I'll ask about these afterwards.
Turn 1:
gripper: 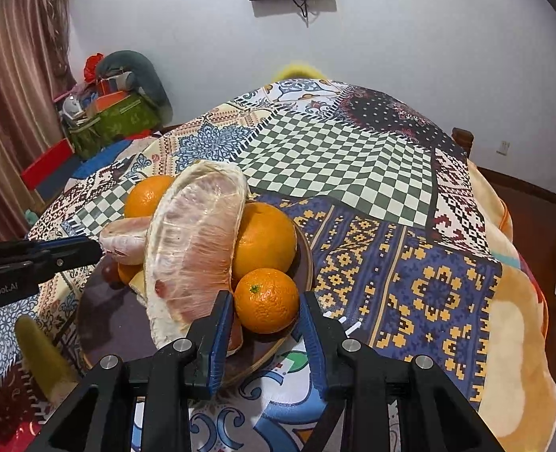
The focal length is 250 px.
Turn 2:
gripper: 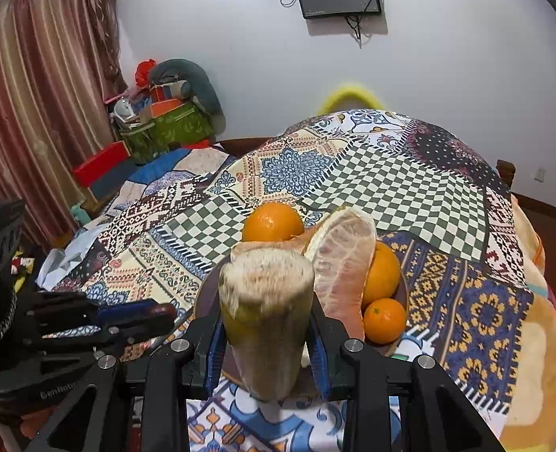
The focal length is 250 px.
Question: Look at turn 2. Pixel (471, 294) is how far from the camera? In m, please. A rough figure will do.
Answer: 0.18 m

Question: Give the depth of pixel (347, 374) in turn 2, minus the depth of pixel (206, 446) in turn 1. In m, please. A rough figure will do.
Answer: -0.02 m

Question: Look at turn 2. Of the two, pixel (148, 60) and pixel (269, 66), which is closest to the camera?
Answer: pixel (269, 66)

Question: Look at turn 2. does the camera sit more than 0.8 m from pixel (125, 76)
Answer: yep

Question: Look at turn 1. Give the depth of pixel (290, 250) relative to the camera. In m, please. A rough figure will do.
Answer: 0.15 m

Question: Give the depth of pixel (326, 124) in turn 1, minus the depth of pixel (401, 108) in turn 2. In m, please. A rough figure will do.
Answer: -0.72 m

